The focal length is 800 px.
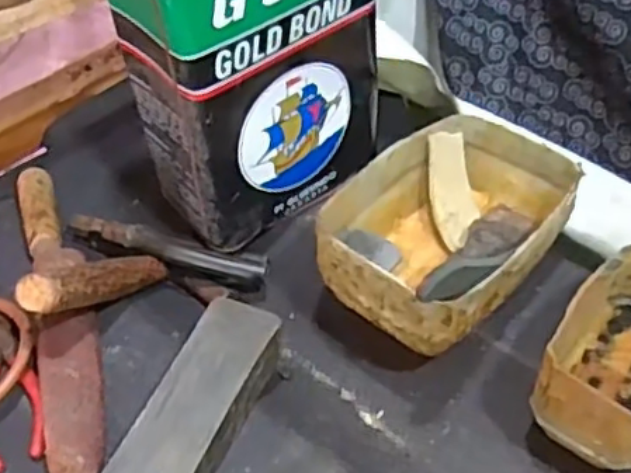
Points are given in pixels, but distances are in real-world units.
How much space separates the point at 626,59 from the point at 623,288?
22.6 cm

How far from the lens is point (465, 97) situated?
77.8 centimetres

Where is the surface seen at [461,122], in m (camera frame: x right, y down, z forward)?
(0.112, -0.088, 0.618)

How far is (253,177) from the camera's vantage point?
0.576 meters

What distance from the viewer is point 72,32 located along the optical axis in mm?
1085

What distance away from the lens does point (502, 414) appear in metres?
0.537

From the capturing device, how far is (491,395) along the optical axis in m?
0.544

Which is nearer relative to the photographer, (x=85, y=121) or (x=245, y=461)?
(x=245, y=461)

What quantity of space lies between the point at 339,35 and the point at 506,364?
0.831 feet

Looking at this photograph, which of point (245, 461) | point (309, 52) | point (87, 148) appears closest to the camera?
point (245, 461)

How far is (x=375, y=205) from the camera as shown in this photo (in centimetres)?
59.8

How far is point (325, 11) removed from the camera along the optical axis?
1.729 feet

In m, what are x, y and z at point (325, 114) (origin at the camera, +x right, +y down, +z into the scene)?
(0.007, -0.091, 0.593)

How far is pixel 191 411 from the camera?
1.573 ft

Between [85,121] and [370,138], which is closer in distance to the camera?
[370,138]

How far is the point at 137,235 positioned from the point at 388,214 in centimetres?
19.7

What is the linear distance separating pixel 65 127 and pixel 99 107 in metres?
0.040

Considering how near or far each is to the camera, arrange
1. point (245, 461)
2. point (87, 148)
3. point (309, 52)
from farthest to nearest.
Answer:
point (87, 148)
point (309, 52)
point (245, 461)

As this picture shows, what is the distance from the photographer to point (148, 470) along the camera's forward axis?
0.452 meters

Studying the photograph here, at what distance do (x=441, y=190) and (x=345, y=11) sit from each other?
155mm

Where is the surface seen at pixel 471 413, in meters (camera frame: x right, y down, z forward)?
(0.103, 0.117, 0.546)

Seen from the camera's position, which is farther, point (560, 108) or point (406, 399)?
point (560, 108)

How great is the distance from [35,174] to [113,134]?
0.099m
